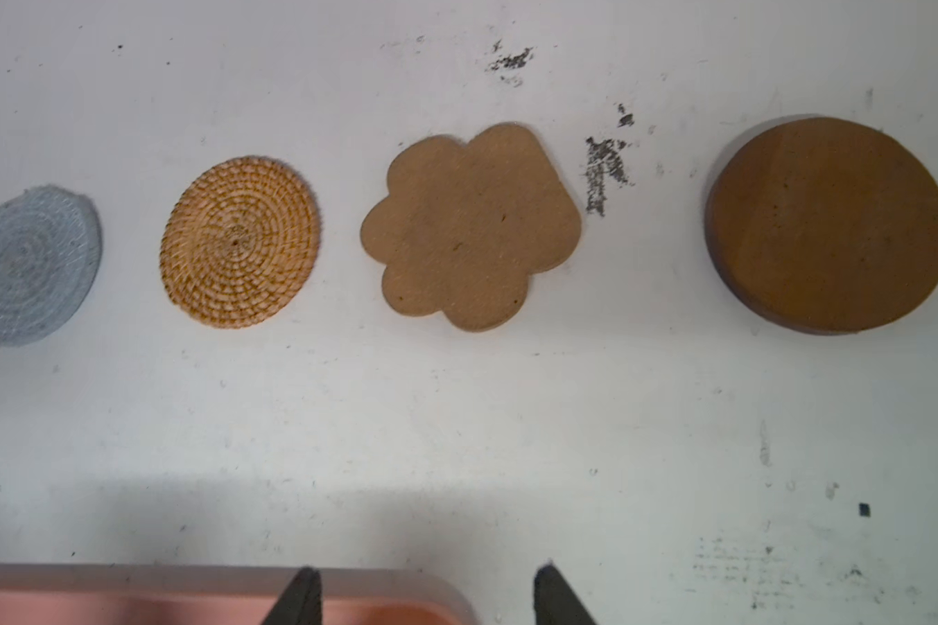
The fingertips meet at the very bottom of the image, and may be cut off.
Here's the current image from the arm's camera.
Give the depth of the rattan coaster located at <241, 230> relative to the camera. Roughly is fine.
It's roughly 30 cm from the lens.

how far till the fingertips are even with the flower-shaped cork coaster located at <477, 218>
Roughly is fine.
Around 21 cm to go.

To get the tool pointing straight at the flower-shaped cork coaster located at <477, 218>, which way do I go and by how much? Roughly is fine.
3 cm to the right and 2 cm up should do it.

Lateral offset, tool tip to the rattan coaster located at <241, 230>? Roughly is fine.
Estimate: 12 cm to the left.

